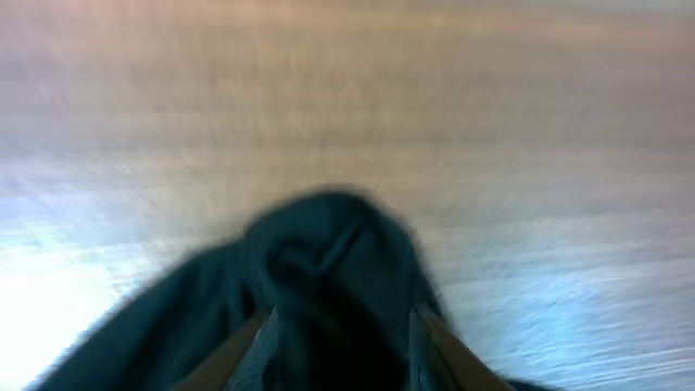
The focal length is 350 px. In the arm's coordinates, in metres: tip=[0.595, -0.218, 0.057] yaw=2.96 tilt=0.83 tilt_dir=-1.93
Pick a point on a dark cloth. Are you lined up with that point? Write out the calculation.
Dark cloth: pixel (319, 265)
Where the gripper would land if it went straight down: (322, 323)
Gap right in the image: about -0.001 m
Gap up in the image: about 0.023 m
Image right, in the arm's axes = (cos(yaw), sin(yaw)) = (cos(2.96), sin(2.96)) = (-0.984, 0.181)
Image up, in the arm's axes = (-sin(yaw), cos(yaw)) = (-0.181, -0.984)
Move = gap right * image right + gap up * image up = -0.001 * (-0.984, 0.181) + 0.023 * (-0.181, -0.984) = (-0.003, -0.023) m
Goal = tip + move = (0.595, -0.218) + (-0.003, -0.023) = (0.592, -0.241) m
Distance to move = sqrt((-0.003)^2 + (-0.023)^2) = 0.023 m
Lined up (within 0.02 m)? 0.023 >= 0.02, so no
